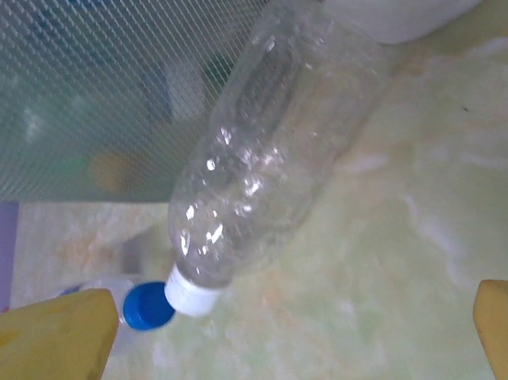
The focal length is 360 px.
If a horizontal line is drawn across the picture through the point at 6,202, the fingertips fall below it.
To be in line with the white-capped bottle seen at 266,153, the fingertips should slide 10mm left.
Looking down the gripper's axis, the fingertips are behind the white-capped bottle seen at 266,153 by 62mm.
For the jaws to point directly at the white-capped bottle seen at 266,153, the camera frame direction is up.
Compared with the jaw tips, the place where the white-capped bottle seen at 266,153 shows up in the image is higher.
